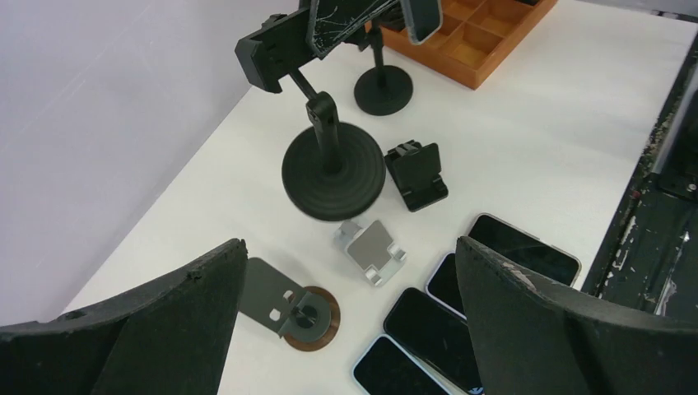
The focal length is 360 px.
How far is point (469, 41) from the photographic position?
2.202ft

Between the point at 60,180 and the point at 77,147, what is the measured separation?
0.058 m

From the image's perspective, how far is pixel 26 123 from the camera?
0.487 metres

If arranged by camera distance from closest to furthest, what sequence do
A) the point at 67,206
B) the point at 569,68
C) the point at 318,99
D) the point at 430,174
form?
1. the point at 318,99
2. the point at 430,174
3. the point at 67,206
4. the point at 569,68

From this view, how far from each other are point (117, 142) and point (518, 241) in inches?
26.07

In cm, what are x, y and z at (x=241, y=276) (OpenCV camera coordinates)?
(-4.5, 3.1, 14.1)

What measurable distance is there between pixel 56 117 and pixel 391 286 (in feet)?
1.796

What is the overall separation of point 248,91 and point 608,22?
707 mm

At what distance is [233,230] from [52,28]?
37.4cm

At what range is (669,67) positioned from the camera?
574mm

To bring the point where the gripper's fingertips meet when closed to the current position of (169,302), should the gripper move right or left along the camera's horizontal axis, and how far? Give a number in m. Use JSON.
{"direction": "left", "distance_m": 0.043}

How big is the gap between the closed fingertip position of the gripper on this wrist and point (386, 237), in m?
0.353

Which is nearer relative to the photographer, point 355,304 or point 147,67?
point 355,304

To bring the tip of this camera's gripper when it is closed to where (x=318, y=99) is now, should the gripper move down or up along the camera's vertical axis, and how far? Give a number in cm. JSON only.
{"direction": "up", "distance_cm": 8.9}

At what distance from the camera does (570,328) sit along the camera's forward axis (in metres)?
0.069

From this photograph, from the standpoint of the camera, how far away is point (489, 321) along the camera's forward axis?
4.32 inches

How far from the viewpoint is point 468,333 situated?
468 mm

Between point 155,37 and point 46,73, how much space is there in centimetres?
16.4

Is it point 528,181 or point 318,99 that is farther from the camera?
point 528,181

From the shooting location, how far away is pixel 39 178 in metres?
0.527

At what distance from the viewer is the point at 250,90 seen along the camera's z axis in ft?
2.496

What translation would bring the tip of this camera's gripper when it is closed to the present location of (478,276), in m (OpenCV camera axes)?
(0.044, 0.008, -0.030)

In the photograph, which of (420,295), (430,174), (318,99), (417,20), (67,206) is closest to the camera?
(318,99)

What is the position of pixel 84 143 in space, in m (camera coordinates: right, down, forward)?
(-0.428, -0.087, 0.558)

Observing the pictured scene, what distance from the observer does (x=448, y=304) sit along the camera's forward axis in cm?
48.9

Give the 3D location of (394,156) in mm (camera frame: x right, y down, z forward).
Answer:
(66, -69, 584)

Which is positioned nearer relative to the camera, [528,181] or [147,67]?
[528,181]
